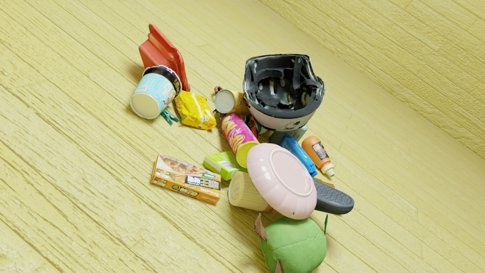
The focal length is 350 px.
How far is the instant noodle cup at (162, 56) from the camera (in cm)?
98.8
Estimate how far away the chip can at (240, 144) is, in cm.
91.1
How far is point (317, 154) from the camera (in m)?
1.107
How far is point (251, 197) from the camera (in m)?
0.759
